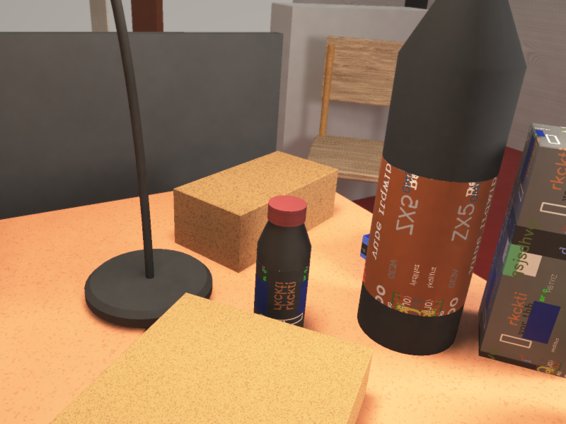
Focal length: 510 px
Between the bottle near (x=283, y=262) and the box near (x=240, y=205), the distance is 13.6 centimeters.
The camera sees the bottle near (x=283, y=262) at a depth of 39.3 centimeters.
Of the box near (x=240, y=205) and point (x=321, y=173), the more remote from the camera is point (x=321, y=173).
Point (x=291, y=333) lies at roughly 37.4 centimeters from the camera.
